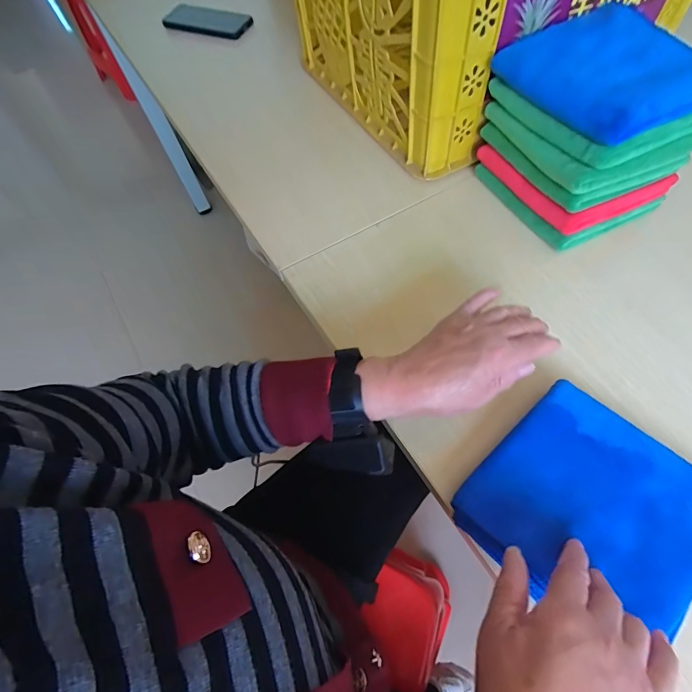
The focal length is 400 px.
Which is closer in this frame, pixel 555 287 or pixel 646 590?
pixel 646 590

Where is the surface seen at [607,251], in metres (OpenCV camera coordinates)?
(0.309, -0.109, 0.447)

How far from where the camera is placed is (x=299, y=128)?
59.4 cm

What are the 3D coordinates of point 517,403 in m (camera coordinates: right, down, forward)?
(0.164, 0.055, 0.361)

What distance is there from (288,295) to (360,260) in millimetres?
1466

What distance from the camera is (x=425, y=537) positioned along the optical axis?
3.347ft

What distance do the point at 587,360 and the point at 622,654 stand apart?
0.247m

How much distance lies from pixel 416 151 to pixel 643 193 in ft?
0.922

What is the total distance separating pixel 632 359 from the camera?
0.367m

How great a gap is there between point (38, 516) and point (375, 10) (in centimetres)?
59.1

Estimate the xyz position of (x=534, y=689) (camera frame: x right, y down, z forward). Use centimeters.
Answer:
(9.3, 16.9, 17.9)

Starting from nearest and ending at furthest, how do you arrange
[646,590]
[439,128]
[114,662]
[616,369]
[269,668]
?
[114,662] < [269,668] < [646,590] < [616,369] < [439,128]

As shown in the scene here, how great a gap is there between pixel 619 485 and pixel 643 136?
13.13 inches

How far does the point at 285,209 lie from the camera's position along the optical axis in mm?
717

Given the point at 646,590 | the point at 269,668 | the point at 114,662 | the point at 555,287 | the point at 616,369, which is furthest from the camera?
the point at 555,287

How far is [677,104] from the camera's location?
0.362m

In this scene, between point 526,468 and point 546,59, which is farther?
point 546,59

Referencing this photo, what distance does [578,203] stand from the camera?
0.414 meters

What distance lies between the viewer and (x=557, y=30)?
0.430 m

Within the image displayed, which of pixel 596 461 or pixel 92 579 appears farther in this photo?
pixel 596 461

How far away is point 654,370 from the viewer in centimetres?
36.3

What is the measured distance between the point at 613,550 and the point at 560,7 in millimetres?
565

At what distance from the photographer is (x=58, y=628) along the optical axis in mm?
150
